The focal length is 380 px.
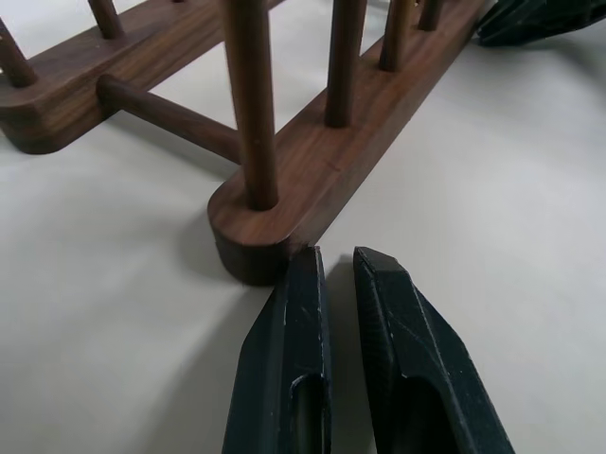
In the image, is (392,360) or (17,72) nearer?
(392,360)

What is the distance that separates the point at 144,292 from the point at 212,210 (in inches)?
1.12

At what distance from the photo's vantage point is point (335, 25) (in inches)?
3.54

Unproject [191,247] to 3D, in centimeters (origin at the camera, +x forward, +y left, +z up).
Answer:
(10.6, 3.1, -0.5)

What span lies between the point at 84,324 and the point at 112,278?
13 mm

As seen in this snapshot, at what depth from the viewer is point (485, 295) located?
0.327 ft

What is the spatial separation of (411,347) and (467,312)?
4.2 cm

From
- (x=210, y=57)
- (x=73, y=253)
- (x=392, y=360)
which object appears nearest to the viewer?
(x=392, y=360)

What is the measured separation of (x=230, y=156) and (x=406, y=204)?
0.057 m

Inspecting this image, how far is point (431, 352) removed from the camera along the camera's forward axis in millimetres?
63

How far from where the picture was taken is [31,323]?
90 mm

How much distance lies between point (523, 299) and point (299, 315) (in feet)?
0.220

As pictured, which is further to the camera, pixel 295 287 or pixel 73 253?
pixel 73 253

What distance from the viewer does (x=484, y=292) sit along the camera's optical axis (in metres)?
0.100

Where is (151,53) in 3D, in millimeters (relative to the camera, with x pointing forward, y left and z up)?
(152, 62, 72)

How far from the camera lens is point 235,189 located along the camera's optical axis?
0.315 ft

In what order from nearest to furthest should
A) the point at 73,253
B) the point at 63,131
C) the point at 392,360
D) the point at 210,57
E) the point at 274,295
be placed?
the point at 392,360, the point at 274,295, the point at 73,253, the point at 63,131, the point at 210,57

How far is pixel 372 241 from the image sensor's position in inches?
4.32

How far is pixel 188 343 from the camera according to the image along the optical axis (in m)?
0.088

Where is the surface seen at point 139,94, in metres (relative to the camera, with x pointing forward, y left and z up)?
(0.130, 0.057, 0.047)

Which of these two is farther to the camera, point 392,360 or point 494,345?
point 494,345

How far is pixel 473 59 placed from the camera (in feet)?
0.579

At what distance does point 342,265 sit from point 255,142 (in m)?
0.044
